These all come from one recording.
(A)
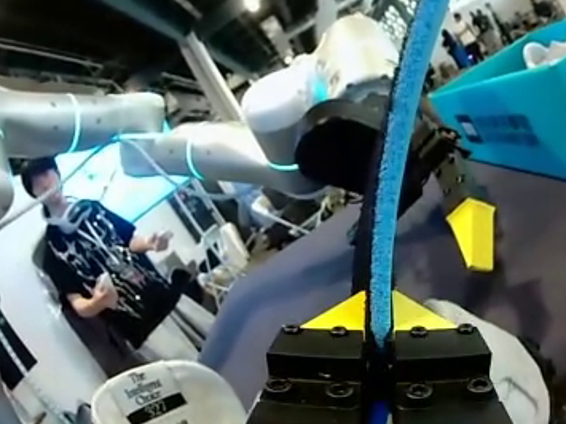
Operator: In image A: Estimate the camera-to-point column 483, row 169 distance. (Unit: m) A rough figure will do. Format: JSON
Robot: {"result_m": 0.47}
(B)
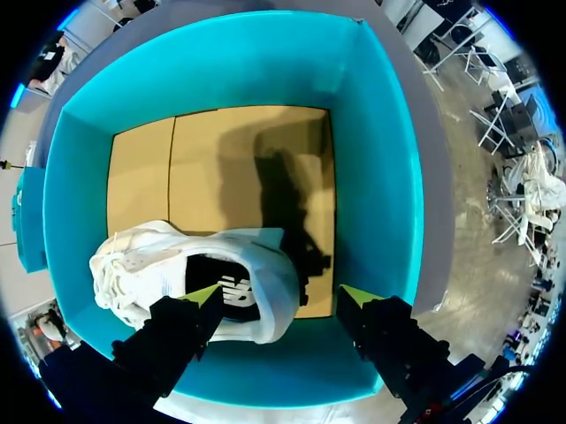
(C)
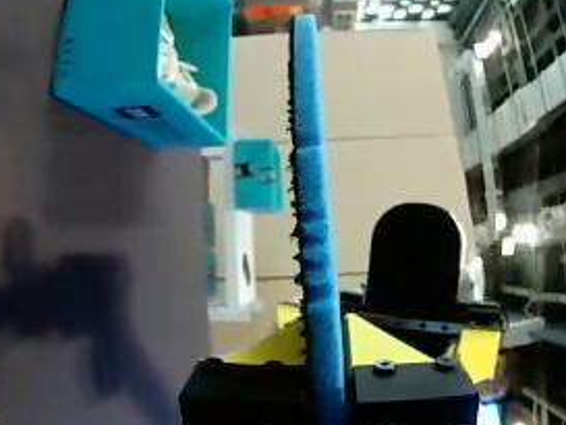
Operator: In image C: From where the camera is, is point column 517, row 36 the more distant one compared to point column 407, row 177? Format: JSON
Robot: {"result": true}
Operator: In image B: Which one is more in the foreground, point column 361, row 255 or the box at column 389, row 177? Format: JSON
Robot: {"result": "box at column 389, row 177"}
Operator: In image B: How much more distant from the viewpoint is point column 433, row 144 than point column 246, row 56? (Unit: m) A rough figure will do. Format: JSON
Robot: {"result_m": 0.09}
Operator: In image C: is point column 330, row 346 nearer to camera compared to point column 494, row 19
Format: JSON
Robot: {"result": true}
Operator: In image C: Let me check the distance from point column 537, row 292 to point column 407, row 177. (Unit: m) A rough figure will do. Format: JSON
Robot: {"result_m": 5.81}
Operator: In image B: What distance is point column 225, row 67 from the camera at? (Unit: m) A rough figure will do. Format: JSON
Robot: {"result_m": 0.14}
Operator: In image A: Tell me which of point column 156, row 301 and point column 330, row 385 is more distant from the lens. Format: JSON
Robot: {"result": "point column 156, row 301"}
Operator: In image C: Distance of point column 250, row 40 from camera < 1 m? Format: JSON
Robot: {"result": false}
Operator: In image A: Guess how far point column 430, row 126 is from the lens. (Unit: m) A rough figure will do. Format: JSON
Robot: {"result_m": 0.21}
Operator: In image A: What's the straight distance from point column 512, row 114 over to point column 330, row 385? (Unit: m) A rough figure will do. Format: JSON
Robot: {"result_m": 0.39}
